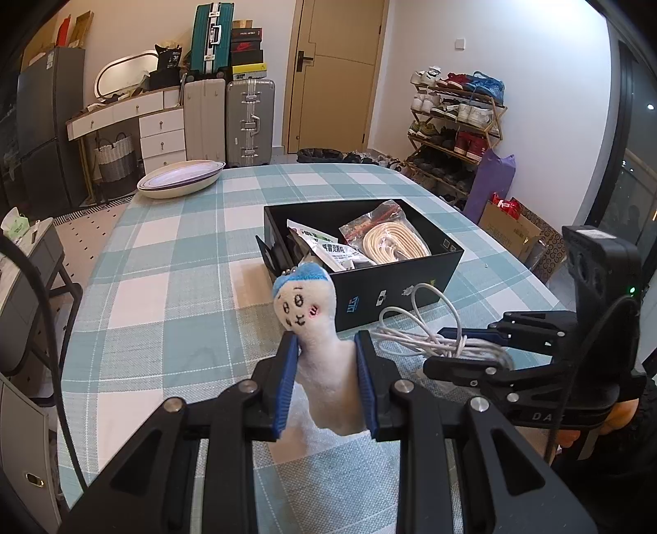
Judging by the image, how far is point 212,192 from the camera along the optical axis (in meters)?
0.436

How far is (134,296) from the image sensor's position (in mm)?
222

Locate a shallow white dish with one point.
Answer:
(180, 180)

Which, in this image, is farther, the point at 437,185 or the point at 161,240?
the point at 437,185

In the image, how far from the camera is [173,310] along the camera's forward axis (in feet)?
0.720

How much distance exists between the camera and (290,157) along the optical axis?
217.2cm

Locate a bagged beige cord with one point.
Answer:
(390,242)

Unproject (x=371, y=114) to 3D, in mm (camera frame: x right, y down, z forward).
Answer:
(470, -1666, 2254)

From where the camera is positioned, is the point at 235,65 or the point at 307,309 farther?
the point at 235,65

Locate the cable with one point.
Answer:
[415, 336]

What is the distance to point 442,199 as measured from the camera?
59.35 inches

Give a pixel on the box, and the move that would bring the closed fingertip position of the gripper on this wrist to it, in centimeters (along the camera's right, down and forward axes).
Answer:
(393, 287), offset (5.9, -2.2, 8.7)

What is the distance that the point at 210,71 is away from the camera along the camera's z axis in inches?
46.15

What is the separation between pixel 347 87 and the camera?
6.474ft

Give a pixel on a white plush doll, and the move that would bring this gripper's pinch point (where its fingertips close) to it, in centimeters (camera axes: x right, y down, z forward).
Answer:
(306, 304), offset (-1.0, -2.0, -1.2)

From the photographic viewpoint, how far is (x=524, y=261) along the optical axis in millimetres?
1085

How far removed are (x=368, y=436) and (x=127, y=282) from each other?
303 millimetres

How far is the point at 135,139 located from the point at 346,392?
214.7cm

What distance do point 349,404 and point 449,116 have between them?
1.681m

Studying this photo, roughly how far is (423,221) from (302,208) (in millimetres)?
141

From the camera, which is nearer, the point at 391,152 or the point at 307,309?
the point at 307,309

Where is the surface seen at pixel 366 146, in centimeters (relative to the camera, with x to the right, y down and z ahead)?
(42.7, -138.3, 250.1)
